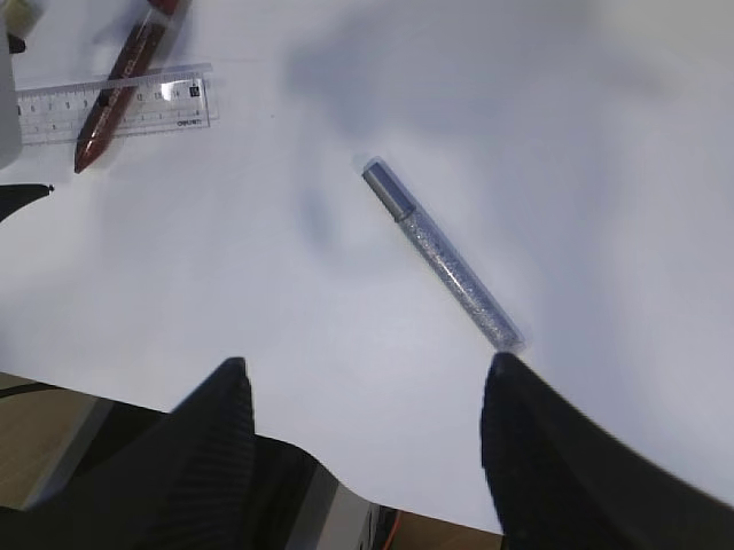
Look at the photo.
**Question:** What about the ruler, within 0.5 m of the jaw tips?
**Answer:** Yes

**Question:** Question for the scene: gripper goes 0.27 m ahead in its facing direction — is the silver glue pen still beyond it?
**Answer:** No

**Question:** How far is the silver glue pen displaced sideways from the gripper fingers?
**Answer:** Right 0.031 m

